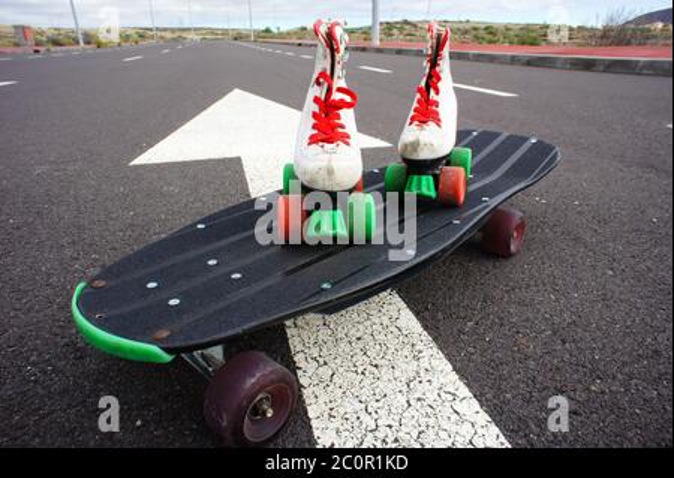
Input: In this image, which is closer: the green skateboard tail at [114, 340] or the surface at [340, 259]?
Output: the green skateboard tail at [114, 340]
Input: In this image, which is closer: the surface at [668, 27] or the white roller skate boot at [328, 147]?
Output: the surface at [668, 27]
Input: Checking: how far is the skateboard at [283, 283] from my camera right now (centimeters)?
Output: 53.6 cm
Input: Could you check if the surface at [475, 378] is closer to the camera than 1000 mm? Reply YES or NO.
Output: YES
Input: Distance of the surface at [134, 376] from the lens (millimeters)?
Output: 536 mm
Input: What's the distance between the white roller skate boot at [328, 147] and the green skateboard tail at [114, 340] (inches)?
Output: 10.7 in
